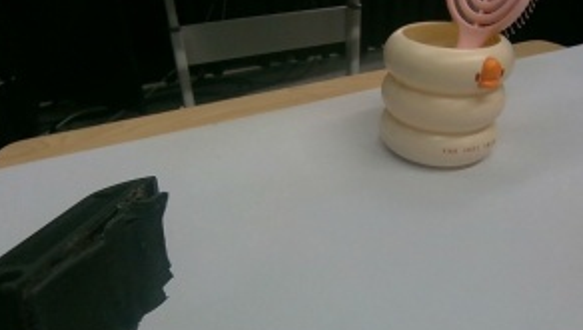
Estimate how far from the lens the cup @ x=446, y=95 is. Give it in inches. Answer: 12.5 inches.
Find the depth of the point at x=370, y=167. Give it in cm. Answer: 36.0 centimetres.
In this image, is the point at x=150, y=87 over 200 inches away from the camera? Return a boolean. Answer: False
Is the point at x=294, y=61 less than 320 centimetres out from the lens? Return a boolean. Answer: True
